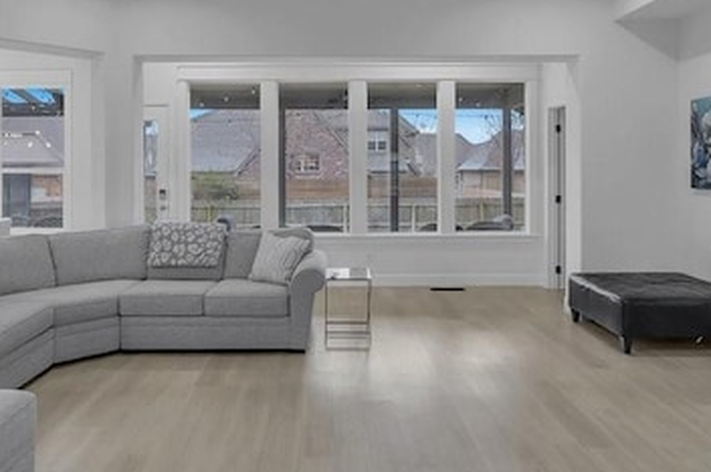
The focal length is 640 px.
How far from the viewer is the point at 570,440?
10.9 feet

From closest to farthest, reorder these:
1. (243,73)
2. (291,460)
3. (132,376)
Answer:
(291,460) < (132,376) < (243,73)

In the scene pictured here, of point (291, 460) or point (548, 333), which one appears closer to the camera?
point (291, 460)

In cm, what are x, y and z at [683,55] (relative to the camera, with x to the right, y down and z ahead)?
(288, -160, 556)

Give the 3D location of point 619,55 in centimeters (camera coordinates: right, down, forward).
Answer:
(235, -163, 564)

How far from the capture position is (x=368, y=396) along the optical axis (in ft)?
12.8

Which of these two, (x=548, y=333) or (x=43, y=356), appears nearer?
(x=43, y=356)

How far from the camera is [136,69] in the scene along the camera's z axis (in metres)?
5.71

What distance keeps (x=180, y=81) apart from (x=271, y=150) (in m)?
1.35

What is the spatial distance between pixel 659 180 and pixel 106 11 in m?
5.18

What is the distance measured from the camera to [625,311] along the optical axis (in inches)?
189

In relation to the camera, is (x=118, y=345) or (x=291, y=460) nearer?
(x=291, y=460)

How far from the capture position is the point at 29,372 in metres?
4.04

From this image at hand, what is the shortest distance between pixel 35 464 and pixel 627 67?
537cm

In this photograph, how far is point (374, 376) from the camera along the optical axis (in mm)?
4272

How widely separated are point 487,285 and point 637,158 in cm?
238

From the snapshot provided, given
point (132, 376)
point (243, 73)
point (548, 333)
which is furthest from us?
point (243, 73)

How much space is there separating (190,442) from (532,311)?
389cm

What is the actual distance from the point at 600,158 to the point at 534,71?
2040 mm

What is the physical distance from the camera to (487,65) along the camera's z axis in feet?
24.1

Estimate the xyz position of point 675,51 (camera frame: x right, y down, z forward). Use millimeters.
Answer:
(2853, -1664, 5643)

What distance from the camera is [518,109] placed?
24.7ft

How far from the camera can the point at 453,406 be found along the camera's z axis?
3.76m
